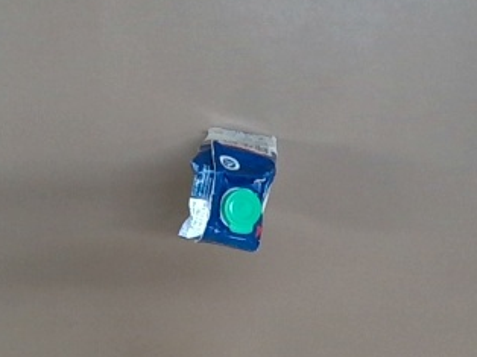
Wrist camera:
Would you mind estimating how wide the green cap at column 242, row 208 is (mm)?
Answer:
32 millimetres.
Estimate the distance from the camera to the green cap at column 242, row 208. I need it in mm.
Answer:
456 millimetres.
